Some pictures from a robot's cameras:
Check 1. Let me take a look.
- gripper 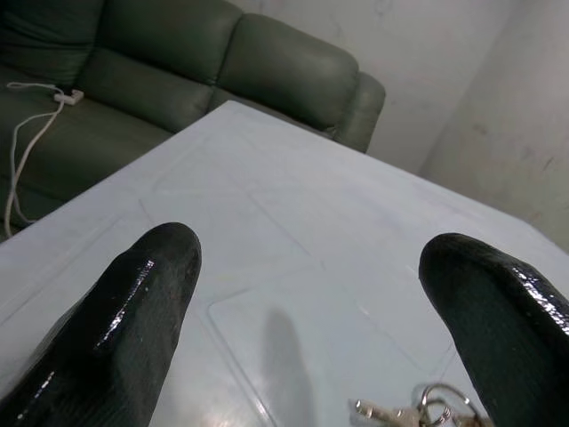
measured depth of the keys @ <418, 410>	18.3cm
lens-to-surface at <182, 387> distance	14.3cm
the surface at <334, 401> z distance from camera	16.8cm
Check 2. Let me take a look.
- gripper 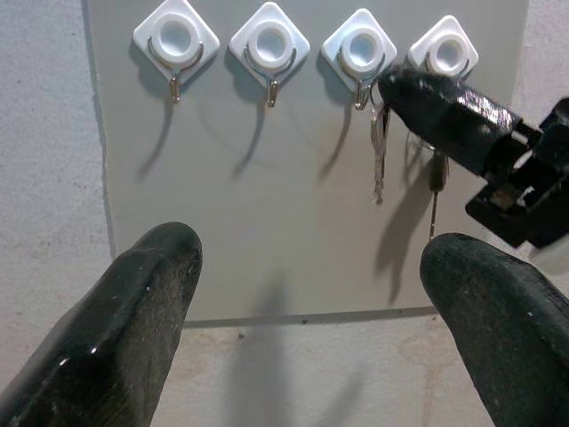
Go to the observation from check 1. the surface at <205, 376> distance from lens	15.1cm
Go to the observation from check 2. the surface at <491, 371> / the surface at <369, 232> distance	20.8cm
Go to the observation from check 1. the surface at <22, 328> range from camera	13.5cm
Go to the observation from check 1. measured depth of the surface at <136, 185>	27.3cm
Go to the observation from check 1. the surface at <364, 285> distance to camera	28.2cm
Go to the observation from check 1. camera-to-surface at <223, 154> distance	42.9cm
